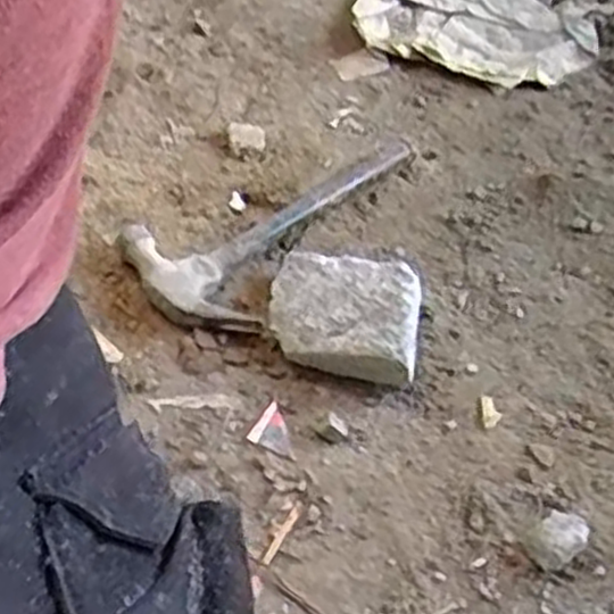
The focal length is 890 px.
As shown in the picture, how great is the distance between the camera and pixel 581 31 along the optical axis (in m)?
0.962

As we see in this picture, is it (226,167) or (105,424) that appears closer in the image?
(105,424)

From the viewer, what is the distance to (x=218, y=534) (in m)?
0.335

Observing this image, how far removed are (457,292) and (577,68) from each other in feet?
1.115

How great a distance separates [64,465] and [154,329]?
0.383 m

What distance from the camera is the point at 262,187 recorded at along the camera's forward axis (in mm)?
782

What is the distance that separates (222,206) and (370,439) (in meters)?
0.247

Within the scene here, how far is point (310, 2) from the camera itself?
95.7 cm

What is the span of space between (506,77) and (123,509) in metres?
0.728

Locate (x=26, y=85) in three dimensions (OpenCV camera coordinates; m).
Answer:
(-0.058, -0.046, 0.183)

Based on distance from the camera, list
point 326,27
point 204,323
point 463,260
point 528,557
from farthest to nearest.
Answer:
point 326,27 → point 463,260 → point 204,323 → point 528,557

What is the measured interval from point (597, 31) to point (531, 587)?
0.648 metres

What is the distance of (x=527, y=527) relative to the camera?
0.591 metres

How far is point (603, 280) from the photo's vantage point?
2.517 feet

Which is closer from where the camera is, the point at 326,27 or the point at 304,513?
the point at 304,513

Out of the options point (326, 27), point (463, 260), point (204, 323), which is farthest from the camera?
point (326, 27)

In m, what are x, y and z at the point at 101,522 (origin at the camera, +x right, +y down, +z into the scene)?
(-0.066, 0.069, 0.291)

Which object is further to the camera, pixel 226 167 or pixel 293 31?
pixel 293 31

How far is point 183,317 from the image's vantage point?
2.223ft

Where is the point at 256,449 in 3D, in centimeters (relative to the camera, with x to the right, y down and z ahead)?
(-3.5, 9.9, 62.1)

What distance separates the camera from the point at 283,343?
2.194 feet

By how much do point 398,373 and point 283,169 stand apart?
24.0 centimetres

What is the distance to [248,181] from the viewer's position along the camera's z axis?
78.4 centimetres
